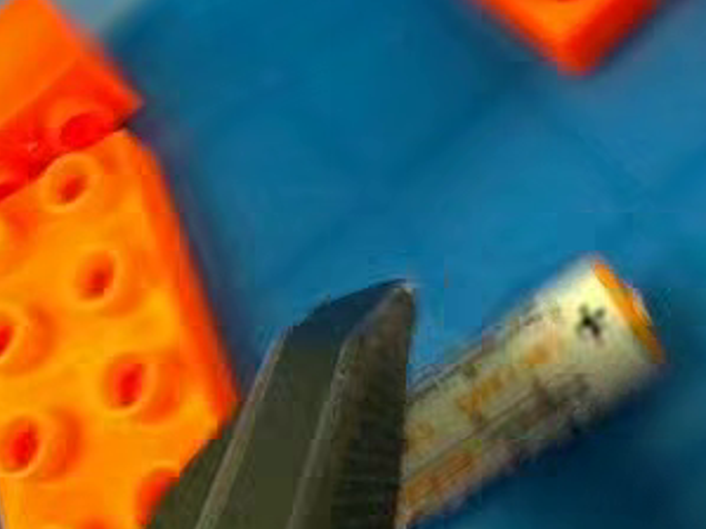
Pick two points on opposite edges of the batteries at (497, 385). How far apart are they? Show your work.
Real size ≈ 1.4 cm
Edges: (470, 347), (542, 450)
Size in the image = √((542 - 470)² + (450 - 347)²) = 126 px
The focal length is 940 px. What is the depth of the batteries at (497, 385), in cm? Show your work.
Distance from the camera = focal length · real size / size in the image = 940 · 1.4 / 126 = 10.4 cm
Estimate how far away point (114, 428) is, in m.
0.12
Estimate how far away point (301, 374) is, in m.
0.08
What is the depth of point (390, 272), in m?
0.13
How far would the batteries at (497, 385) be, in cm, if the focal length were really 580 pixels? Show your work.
Distance from the camera = focal length · real size / size in the image = 580 · 1.4 / 126 = 6.4 cm
